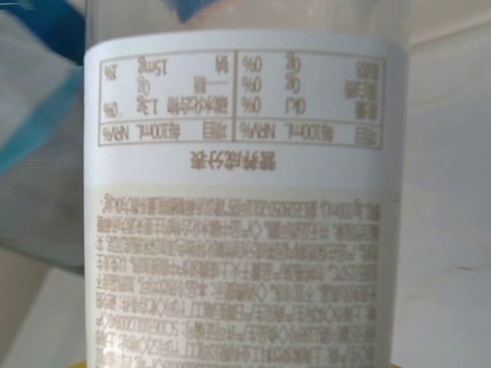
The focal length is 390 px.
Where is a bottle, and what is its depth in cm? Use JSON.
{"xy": [246, 113], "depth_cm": 4.4}
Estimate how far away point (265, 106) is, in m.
0.04
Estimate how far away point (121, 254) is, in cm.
4.8
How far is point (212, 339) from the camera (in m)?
0.05
